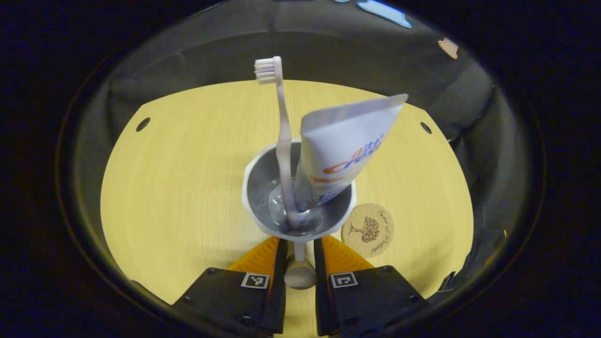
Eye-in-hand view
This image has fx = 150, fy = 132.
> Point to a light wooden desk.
column 178, row 164
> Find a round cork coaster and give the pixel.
column 368, row 230
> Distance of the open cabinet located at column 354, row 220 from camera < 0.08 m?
I can't tell, because I don't see any open cabinet.
